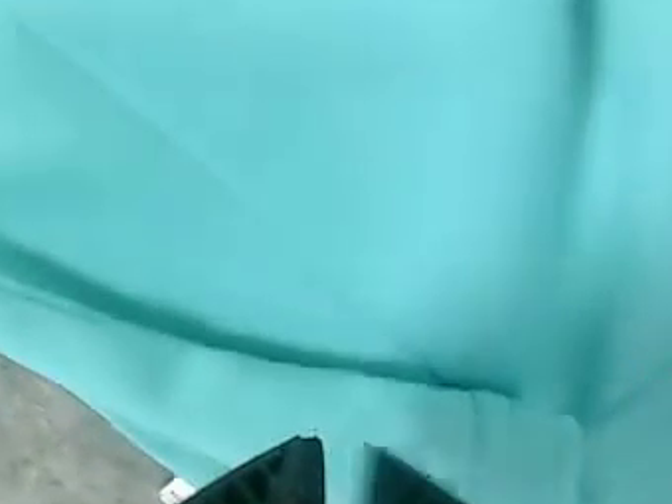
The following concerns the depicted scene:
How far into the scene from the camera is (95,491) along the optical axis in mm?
196

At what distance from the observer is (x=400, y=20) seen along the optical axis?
0.150 meters

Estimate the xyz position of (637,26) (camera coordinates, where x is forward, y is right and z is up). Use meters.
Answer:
(0.149, 0.050, 0.037)

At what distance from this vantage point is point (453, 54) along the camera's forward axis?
15.1cm

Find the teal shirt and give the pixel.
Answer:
(327, 141)

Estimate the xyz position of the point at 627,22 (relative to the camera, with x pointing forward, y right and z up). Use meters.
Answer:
(0.149, 0.048, 0.038)

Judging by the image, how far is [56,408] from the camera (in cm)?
19.0

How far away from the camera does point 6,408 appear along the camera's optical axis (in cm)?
19.0

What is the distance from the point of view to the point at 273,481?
0.394 feet

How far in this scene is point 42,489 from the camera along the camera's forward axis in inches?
7.70

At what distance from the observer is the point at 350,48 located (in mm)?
152
